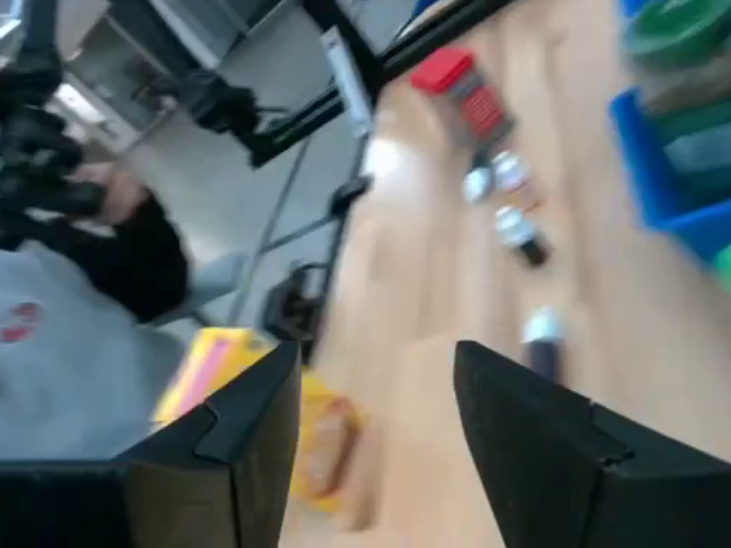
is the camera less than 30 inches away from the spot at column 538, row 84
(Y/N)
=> Y
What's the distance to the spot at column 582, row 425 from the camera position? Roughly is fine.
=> Estimated at 3 inches.
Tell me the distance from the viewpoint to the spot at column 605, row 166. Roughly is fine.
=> Looks like 14 inches.
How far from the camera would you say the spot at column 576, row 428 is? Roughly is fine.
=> That's 3 inches.
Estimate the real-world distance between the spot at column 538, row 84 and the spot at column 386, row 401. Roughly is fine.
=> Close to 13 inches.
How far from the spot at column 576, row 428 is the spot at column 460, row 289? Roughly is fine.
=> I'd say 12 inches.
